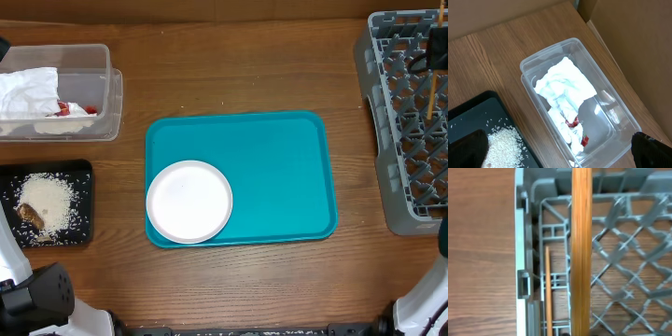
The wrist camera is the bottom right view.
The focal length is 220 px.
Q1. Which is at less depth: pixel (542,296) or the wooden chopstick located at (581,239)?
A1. wooden chopstick located at (581,239)

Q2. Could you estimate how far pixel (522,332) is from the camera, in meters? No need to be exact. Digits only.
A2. 0.21

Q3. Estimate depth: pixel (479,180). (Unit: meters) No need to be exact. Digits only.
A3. 0.38

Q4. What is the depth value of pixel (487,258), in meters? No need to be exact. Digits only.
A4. 0.34

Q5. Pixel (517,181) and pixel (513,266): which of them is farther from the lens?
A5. pixel (513,266)

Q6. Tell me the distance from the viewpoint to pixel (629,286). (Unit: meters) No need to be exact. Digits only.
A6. 0.31

